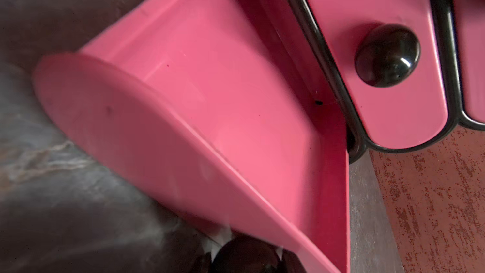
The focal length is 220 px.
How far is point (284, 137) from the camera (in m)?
0.176
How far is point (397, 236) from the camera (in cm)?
64.2
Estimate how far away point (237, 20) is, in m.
0.151
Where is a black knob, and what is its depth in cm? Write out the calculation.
Position in the image: (389, 50)
Opposite edges: (367, 35), (407, 76)
Span in pixels = sqrt((407 - 367)**2 + (76 - 35)**2) = 57 px
Real span ~ 2.9 cm
Depth = focal length * real span / span in pixels = 220 * 2.9 / 57 = 11.2 cm
